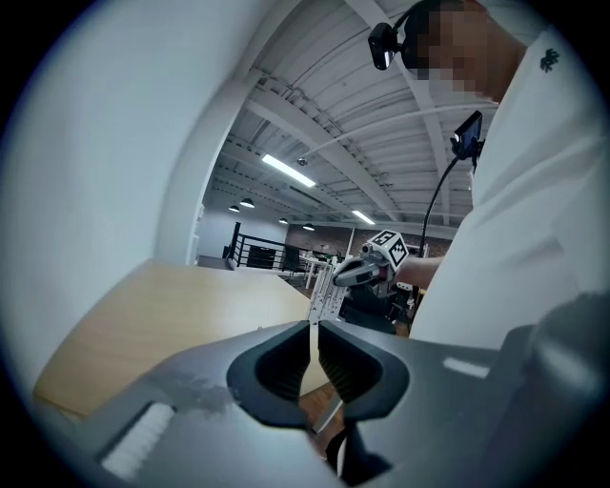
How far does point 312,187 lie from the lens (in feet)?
13.074

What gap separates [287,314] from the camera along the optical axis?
2.040 feet

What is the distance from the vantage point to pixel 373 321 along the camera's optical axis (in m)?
1.268

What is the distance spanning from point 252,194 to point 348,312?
4.708 m

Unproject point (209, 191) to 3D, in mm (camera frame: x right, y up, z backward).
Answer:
(-3208, 1836, -3940)

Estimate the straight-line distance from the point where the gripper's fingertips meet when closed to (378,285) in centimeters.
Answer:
28.0

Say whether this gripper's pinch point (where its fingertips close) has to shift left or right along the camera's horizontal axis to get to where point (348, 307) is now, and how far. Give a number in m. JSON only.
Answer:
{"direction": "right", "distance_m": 0.429}

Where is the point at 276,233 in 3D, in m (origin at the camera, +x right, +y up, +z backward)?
(-1.092, 0.509, -4.882)

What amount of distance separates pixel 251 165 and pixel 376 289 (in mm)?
3802

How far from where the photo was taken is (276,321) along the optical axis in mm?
537

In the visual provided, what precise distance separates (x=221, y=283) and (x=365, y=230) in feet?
15.020

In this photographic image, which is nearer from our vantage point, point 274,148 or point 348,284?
point 348,284

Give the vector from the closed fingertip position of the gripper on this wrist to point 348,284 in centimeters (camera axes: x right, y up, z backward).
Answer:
(8.1, -2.9, -20.1)

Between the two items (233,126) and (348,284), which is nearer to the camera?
(348,284)

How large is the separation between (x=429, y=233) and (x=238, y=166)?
587.4cm

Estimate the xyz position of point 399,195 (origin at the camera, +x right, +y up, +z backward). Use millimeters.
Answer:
(2341, 1335, -3220)

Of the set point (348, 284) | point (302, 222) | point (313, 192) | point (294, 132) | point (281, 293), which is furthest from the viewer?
point (302, 222)

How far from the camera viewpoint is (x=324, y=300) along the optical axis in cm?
31.8

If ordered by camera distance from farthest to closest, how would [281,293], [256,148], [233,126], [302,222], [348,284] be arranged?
[302,222]
[256,148]
[233,126]
[281,293]
[348,284]

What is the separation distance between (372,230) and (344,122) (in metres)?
3.423

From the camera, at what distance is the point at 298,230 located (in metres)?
5.098

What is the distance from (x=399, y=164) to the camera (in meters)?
2.208

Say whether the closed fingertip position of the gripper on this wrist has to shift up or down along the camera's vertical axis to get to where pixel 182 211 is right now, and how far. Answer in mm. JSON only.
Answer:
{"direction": "up", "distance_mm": 356}

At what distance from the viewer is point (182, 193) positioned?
91.8 cm

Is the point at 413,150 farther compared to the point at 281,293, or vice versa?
the point at 413,150

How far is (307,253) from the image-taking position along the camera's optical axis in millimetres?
3804

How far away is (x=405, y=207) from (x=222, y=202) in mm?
5690
